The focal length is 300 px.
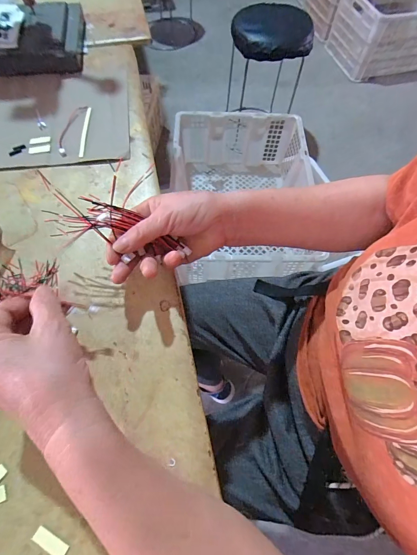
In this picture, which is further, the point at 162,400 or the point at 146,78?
the point at 146,78

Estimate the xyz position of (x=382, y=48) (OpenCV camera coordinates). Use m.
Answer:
(0.927, -1.223, 1.614)

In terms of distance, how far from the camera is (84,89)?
0.47 metres

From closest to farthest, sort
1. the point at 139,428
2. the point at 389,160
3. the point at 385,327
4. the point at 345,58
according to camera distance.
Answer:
1. the point at 385,327
2. the point at 139,428
3. the point at 389,160
4. the point at 345,58

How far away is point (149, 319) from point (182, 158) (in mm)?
582

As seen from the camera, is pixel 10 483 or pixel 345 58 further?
pixel 345 58

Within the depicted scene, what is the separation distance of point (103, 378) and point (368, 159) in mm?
1652

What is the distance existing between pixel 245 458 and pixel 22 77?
694 mm

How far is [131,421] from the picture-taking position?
0.27 meters

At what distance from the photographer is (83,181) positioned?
0.39 metres

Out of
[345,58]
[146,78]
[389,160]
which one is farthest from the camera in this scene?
[345,58]

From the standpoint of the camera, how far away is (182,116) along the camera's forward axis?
2.757 feet

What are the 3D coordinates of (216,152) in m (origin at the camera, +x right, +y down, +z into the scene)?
(0.023, -0.388, 0.936)

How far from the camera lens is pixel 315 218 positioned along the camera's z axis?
1.050ft

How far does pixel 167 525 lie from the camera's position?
0.583 ft

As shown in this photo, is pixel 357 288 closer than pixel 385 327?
No

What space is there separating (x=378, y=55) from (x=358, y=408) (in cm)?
208.1

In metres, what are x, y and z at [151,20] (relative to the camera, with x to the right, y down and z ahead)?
(-0.417, -1.873, 2.199)

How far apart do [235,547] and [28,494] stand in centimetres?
16.9

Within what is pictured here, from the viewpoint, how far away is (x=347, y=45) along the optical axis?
5.670 feet

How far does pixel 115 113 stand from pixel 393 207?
396mm

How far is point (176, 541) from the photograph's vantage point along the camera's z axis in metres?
0.17

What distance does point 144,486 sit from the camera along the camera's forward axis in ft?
0.60
